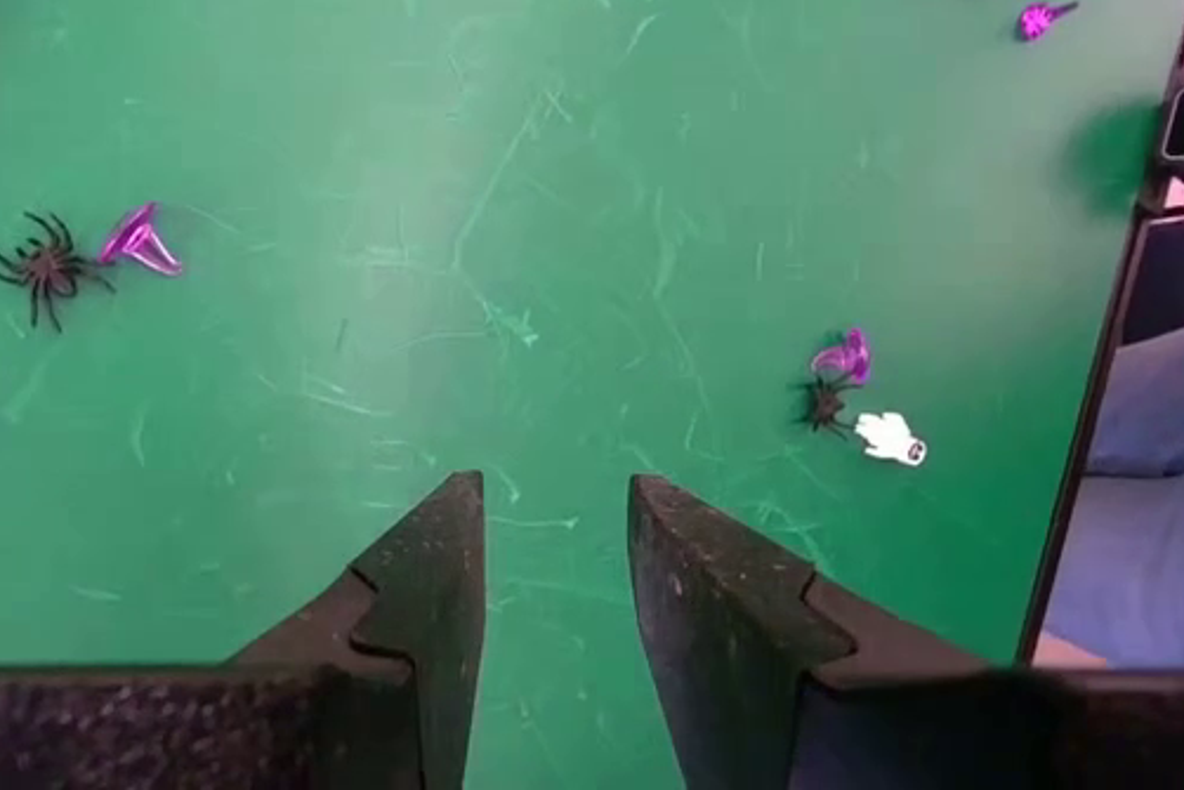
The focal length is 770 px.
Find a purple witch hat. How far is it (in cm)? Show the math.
Location: (135, 239)
Opposite edges: (140, 262), (151, 204)
Size in pixels = √((151 − 140)² + (262 − 204)²) = 59 px
Real size ≈ 1.8 cm
Depth = focal length × real size ÷ size in pixels = 770 × 1.8 ÷ 59 = 23.5 cm
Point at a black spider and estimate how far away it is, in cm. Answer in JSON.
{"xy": [45, 270], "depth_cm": 22.6}
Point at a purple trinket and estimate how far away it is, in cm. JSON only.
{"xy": [1036, 20], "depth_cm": 36.3}
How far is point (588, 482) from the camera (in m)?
0.296
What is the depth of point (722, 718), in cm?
7.4
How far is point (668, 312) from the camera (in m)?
0.305
